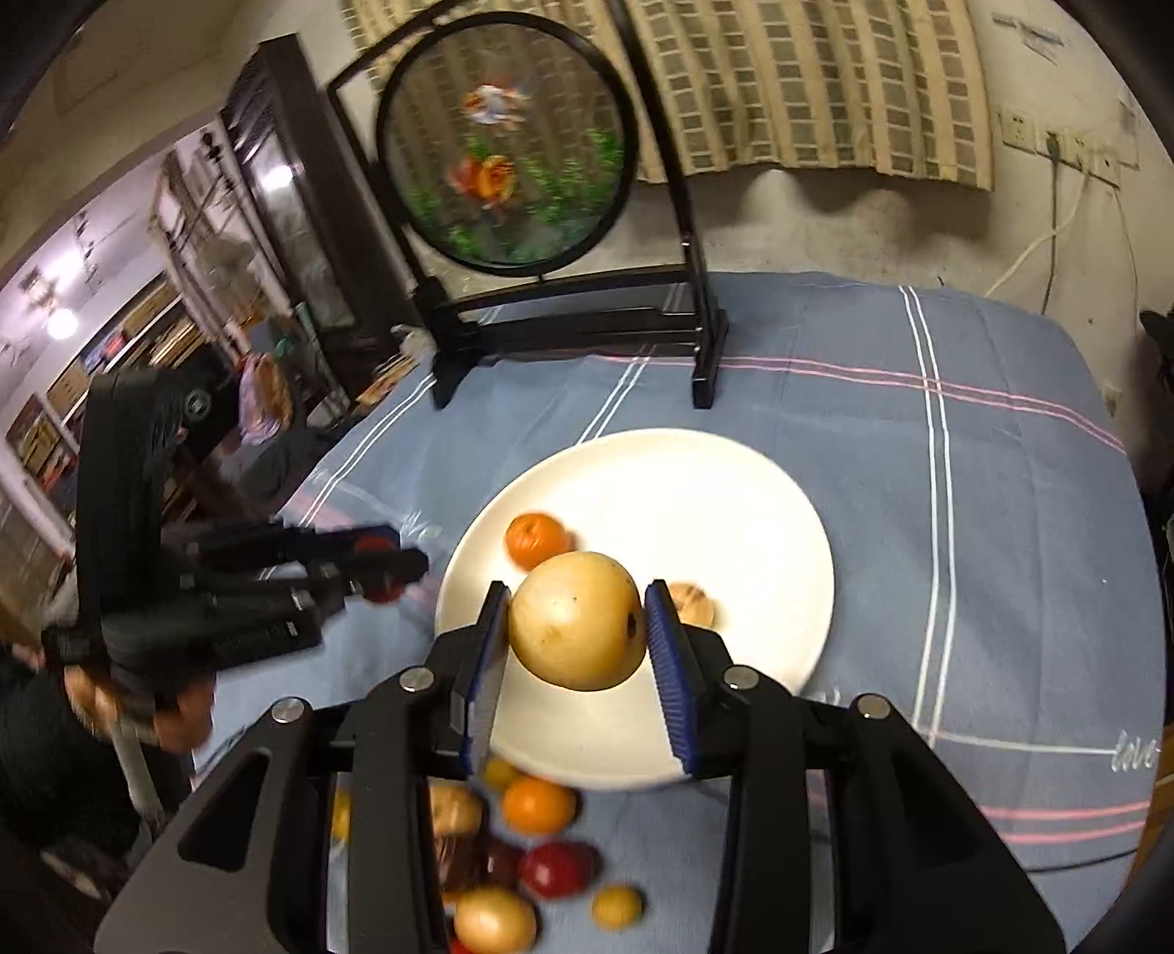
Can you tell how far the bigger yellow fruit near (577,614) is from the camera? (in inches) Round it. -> 4
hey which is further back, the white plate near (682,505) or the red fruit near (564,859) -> white plate
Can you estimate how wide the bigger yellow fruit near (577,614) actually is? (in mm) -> 34
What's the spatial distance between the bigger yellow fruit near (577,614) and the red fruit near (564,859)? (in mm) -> 168
